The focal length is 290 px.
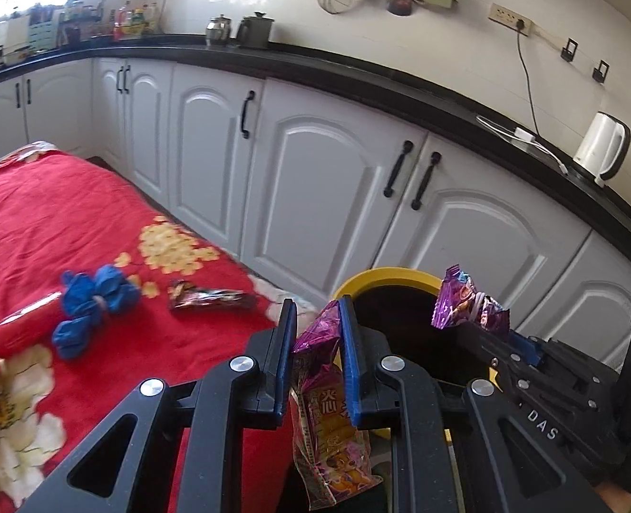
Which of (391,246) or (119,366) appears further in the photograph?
(391,246)

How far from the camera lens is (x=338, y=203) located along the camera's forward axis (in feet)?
2.211

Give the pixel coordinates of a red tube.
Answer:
(26, 329)

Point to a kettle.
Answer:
(602, 153)

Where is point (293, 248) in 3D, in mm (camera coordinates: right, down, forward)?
(-62, -23, 819)

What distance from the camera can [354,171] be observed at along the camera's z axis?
0.613 m

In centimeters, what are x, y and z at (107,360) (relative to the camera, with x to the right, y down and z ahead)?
(-16.7, 8.7, 18.2)

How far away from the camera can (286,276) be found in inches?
35.07

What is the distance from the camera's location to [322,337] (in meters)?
0.104

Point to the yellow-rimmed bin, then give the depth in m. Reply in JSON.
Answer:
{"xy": [389, 276], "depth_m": 0.438}

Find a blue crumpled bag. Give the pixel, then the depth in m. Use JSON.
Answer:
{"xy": [92, 300], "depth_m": 0.193}

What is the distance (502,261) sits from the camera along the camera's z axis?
52.8 cm

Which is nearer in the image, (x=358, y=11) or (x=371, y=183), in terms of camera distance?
(x=371, y=183)

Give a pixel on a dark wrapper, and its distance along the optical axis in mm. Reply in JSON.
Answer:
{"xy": [212, 298], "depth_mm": 244}

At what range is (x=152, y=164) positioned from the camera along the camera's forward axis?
1013 millimetres

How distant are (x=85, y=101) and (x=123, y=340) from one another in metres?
1.620

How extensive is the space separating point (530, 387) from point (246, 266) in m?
0.937

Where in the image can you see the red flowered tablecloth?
(52, 221)

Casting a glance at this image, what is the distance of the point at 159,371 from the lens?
0.638ft

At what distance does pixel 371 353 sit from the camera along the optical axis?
0.292 feet

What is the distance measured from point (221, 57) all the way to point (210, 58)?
0.050m

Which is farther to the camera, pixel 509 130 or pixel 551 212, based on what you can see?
pixel 509 130

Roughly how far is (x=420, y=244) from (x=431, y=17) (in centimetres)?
86.6
